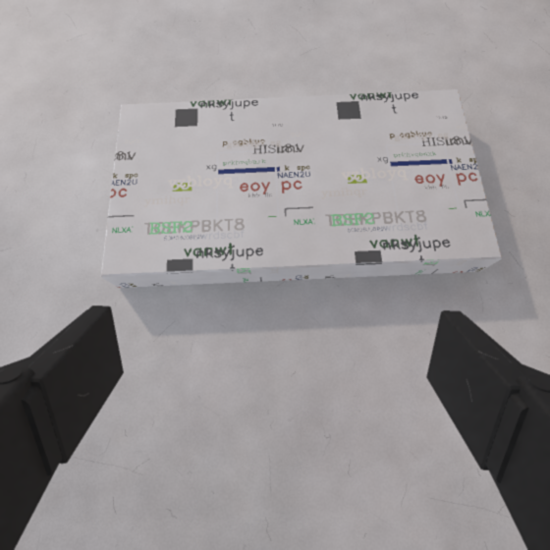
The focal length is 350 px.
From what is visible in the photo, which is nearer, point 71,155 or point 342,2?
point 71,155

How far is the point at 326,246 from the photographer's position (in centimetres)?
17.0

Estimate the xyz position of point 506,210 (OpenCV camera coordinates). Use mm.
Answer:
(130, -36, 198)

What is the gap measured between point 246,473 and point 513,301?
6.22 inches

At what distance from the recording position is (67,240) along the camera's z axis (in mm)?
196

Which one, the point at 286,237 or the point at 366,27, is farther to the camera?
the point at 366,27

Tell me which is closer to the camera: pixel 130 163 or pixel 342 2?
pixel 130 163

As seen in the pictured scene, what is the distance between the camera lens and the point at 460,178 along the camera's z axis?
18.1 cm

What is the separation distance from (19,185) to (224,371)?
0.543 ft

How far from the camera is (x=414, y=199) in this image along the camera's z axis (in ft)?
0.581

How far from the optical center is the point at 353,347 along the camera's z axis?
0.175m

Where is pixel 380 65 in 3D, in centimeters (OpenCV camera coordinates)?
(7.0, -13.9, 23.2)

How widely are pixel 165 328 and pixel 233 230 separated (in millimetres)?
61

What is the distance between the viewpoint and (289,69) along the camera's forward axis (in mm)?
232

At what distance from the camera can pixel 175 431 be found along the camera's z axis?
164 millimetres

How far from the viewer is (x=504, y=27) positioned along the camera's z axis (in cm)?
24.1

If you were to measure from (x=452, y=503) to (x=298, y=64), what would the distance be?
261 mm

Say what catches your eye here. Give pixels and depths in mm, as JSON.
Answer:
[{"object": "box", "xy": [296, 191], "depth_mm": 180}]
